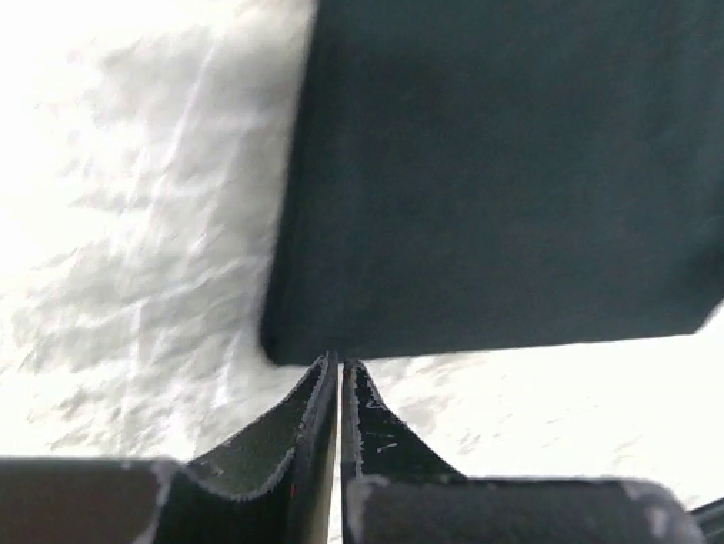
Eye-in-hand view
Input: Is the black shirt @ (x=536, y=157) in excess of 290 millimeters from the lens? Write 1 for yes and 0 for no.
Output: 0
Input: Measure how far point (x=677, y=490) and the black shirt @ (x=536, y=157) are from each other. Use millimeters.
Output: 289
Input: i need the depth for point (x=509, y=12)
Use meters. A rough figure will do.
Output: 0.17
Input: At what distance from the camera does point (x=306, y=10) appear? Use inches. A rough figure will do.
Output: 6
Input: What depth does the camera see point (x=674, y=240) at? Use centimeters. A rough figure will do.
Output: 25
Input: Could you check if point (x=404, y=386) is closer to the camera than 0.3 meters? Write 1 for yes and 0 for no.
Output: 1
